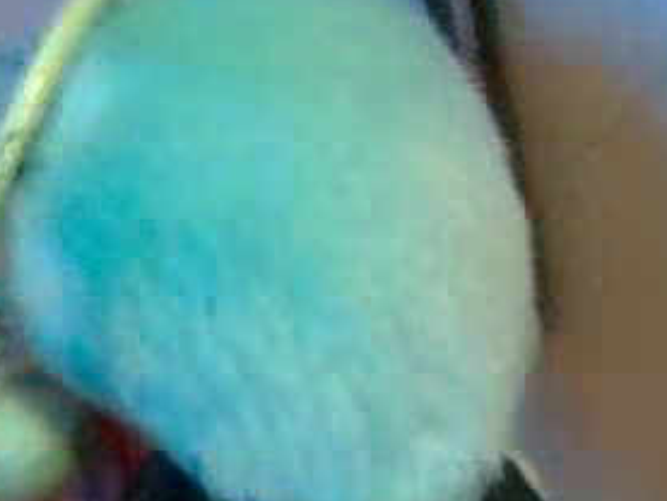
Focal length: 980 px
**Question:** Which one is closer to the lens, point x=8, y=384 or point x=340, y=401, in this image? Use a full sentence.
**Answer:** Comparing how far point x=8, y=384 and point x=340, y=401 are from the camera, the nearer is point x=340, y=401.

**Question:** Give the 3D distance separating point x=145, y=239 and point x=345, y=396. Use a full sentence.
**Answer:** The 3D distance between point x=145, y=239 and point x=345, y=396 comes to 1.9 centimeters.

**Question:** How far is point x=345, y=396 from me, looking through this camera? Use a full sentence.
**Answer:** The camera sees point x=345, y=396 at a depth of 7.0 centimeters.

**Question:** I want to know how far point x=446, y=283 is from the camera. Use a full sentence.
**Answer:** The camera is separated from point x=446, y=283 by 7.3 centimeters.

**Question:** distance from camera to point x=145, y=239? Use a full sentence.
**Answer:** From where the picture was taken, point x=145, y=239 is about 7.3 centimeters away.

